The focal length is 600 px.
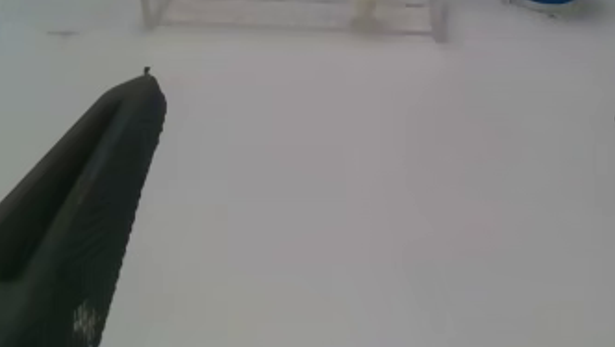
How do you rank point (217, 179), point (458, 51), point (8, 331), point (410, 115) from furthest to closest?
point (458, 51)
point (410, 115)
point (217, 179)
point (8, 331)

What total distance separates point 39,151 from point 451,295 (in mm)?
256

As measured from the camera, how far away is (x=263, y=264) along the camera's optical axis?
12.31 inches

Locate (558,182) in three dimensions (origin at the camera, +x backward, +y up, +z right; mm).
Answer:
(-350, -5, 149)

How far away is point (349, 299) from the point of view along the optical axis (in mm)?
296

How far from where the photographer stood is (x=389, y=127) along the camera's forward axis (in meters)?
0.387

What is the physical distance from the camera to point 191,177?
1.174ft

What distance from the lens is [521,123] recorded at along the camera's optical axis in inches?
15.29

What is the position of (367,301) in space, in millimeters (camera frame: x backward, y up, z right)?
(-295, -61, 30)

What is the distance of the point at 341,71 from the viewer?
43.4cm

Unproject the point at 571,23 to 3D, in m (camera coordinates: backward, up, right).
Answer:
(-0.482, 0.125, 0.221)

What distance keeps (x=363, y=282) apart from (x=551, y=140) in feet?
0.542

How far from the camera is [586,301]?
0.292 meters

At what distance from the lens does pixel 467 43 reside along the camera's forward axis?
1.508 ft

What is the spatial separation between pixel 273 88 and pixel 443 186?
14.2 centimetres

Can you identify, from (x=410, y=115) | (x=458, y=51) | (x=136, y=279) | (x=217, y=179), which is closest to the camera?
(x=136, y=279)

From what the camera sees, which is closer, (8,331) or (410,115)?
(8,331)

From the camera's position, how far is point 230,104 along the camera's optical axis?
408mm

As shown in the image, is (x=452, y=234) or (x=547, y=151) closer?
(x=452, y=234)

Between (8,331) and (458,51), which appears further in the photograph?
(458,51)

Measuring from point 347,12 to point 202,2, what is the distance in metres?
0.115

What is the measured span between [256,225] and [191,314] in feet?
0.199

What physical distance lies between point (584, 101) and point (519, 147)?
7.6cm
